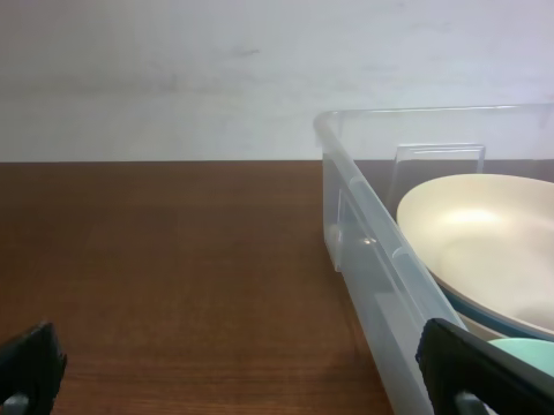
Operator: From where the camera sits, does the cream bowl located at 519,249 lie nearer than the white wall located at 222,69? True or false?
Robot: True.
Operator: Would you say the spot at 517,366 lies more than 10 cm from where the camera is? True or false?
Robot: False.
